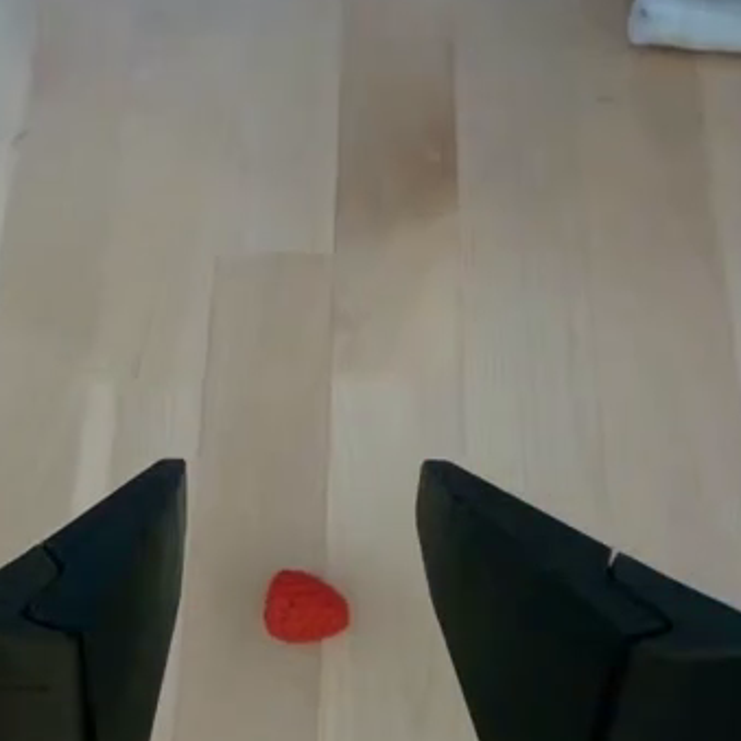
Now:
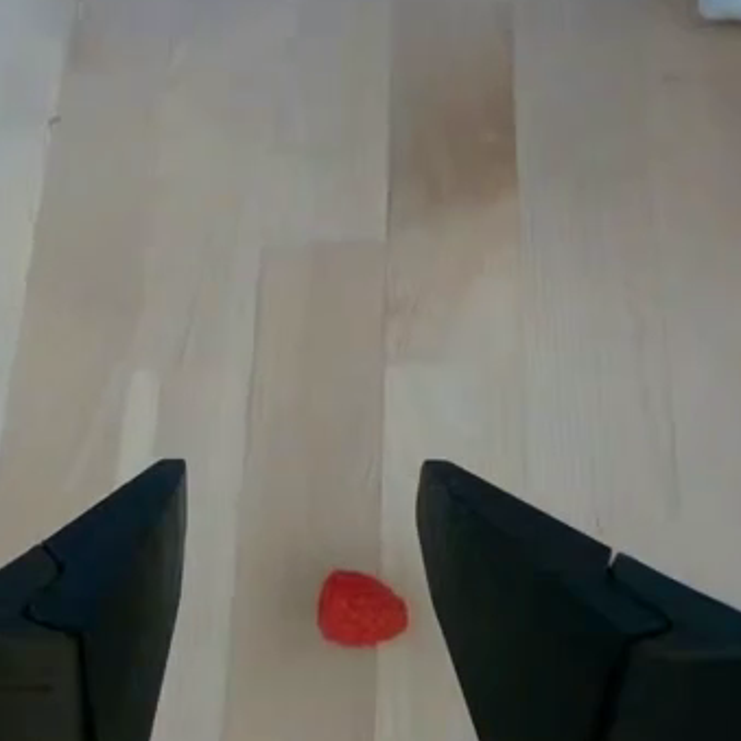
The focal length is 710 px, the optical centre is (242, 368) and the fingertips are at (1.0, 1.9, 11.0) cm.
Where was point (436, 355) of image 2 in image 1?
[381, 364]
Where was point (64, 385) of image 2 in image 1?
[26, 395]
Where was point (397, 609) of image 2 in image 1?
[338, 607]
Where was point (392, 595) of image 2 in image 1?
[335, 594]
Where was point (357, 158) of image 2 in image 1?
[306, 175]
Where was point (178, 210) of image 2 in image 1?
[135, 225]
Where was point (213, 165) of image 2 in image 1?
[169, 180]
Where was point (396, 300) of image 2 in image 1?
[342, 312]
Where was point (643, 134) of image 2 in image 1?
[578, 153]
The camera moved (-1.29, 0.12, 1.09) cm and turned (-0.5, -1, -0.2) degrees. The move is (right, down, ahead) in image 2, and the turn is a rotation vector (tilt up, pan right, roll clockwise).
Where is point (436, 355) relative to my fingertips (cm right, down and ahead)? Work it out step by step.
In image 1: (381, 364)
Lens distortion: small
With the camera's turn undone = (381, 364) rotated by (0.5, 1, 0.2) degrees = (394, 358)
Shift in x = 394 − 436 = -42 px
Pixels from centre = 394 − 242 = 152 px
Depth = (focal length × move right − pixels from centre × move ahead) ÷ shift = (710 × (-1.29) − 152 × 1.09) ÷ (-42) = (-915.9 − 165.68) ÷ (-42) = -1081.58 ÷ (-42) = 25.8 cm
Right of the camera = (x − centre x) × depth ÷ focal length = (436 − 242) × 25.8 ÷ 710 = 7.0 cm
Down from the camera = (y − centre y) × depth ÷ focal length = (355 − 368) × 25.8 ÷ 710 = -0.5 cm
From the fingertips = (right, down, depth) − fingertips = (7.0, -0.5, 25.8) − (1.0, 1.9, 11.0) = (6.0, -2.4, 14.8) cm
Is that point where the fingertips would close? no
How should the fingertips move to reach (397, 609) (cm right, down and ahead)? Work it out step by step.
In image 1: (338, 607)
Lens distortion: small
With the camera's turn undone = (338, 607) rotated by (0.5, 1, 0.2) degrees = (350, 601)
Shift in x = 350 − 397 = -47 px
Pixels from centre = 350 − 242 = 108 px
Depth = (focal length × move right − pixels from centre × move ahead) ÷ shift = (710 × (-1.29) − 108 × 1.09) ÷ (-47) = (-915.9 − 117.72) ÷ (-47) = -1033.62 ÷ (-47) = 22.0 cm
Right of the camera = (x − centre x) × depth ÷ focal length = (397 − 242) × 22.0 ÷ 710 = 4.8 cm
Down from the camera = (y − centre y) × depth ÷ focal length = (609 − 368) × 22.0 ÷ 710 = 7.5 cm
From the fingertips = (right, down, depth) − fingertips = (4.8, 7.5, 22.0) − (1.0, 1.9, 11.0) = (3.8, 5.6, 11.0) cm
Is that point where the fingertips would close? no
